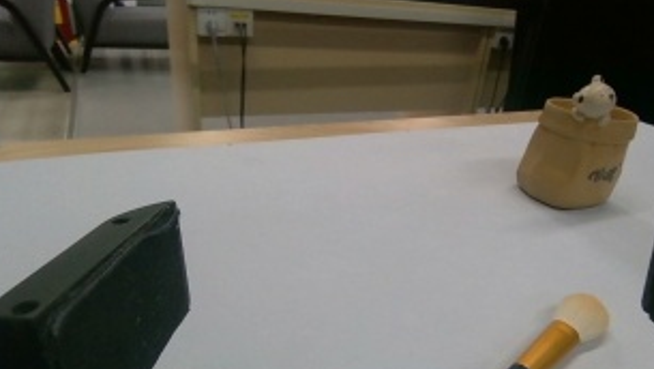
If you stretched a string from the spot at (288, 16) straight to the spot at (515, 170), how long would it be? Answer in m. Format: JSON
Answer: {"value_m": 1.34}
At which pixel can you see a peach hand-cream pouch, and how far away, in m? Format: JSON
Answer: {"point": null, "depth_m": null}
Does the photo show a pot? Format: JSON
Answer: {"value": true}
